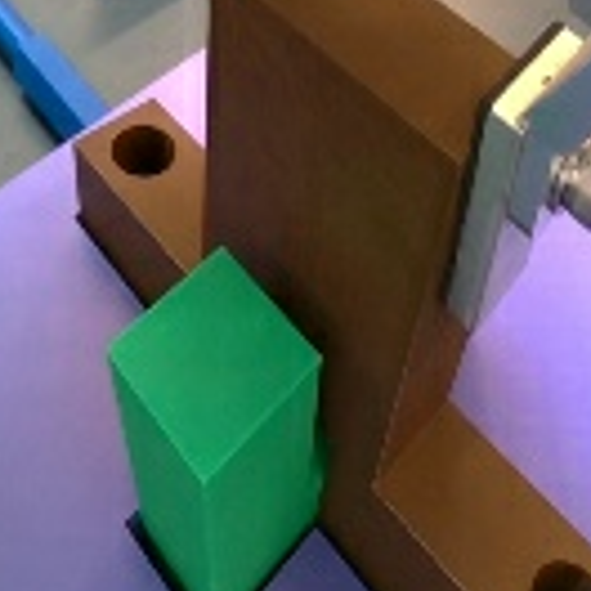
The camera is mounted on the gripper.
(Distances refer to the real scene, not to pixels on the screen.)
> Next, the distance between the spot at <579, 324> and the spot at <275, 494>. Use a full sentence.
The spot at <579, 324> and the spot at <275, 494> are 114 mm apart.
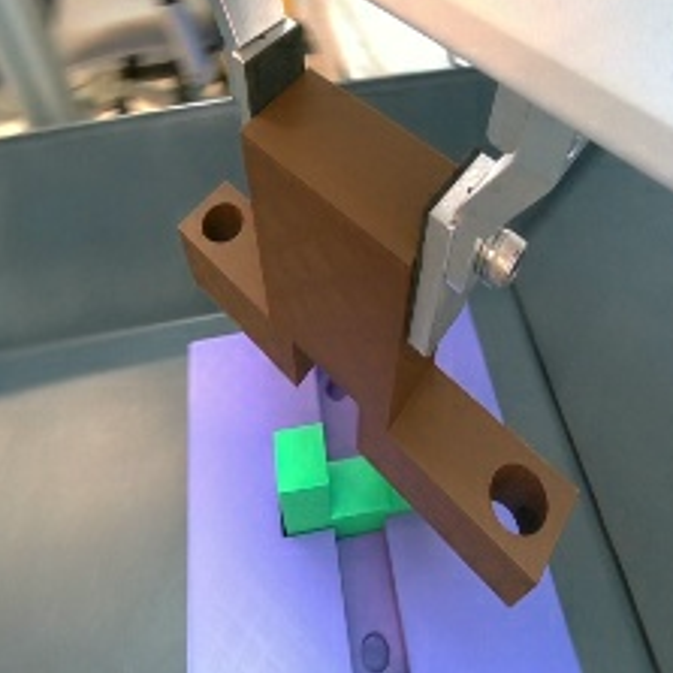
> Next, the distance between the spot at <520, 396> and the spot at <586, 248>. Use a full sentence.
The spot at <520, 396> and the spot at <586, 248> are 111 mm apart.
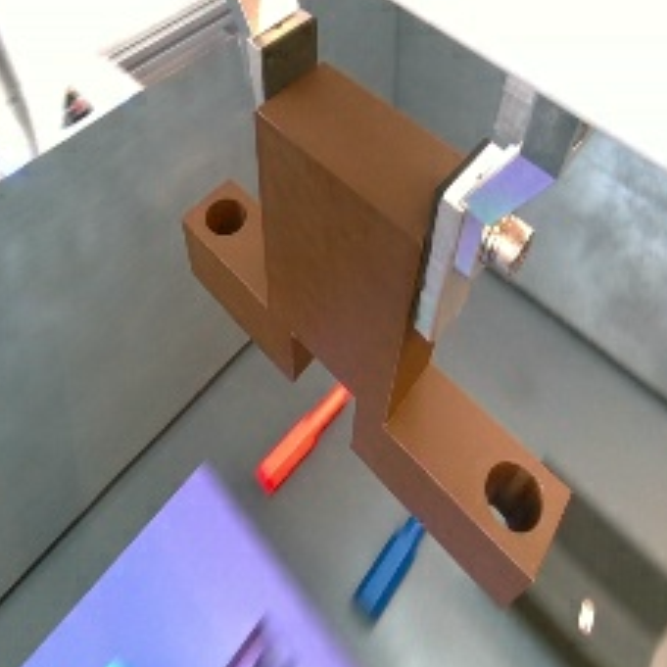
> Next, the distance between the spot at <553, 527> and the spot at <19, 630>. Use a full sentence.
The spot at <553, 527> and the spot at <19, 630> are 396 mm apart.
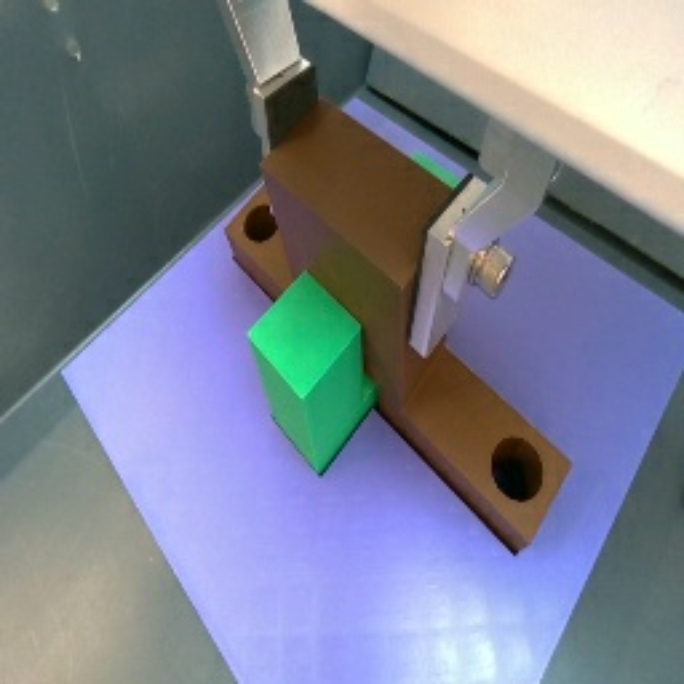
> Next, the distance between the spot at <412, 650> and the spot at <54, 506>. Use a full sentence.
The spot at <412, 650> and the spot at <54, 506> are 210 mm apart.
